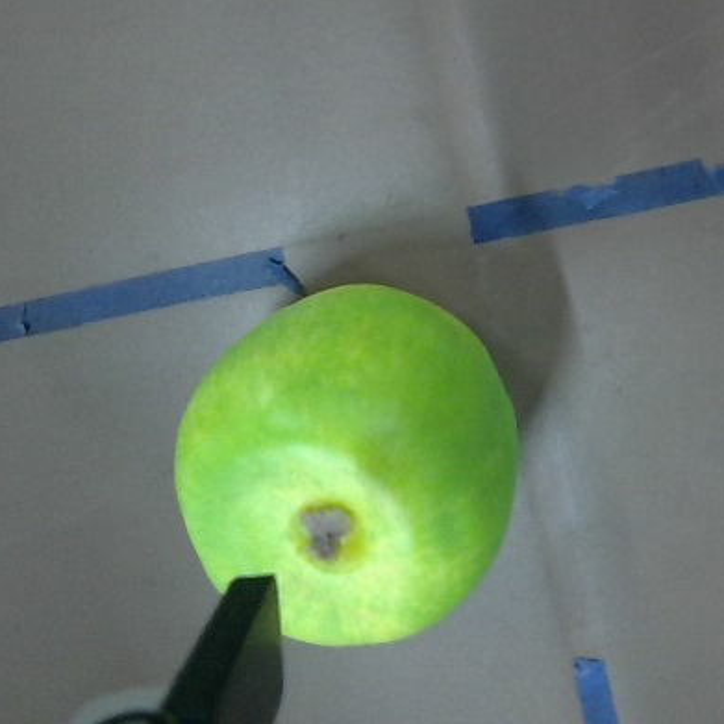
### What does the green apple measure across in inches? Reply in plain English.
The span of the green apple from edge to edge is 3.0in.

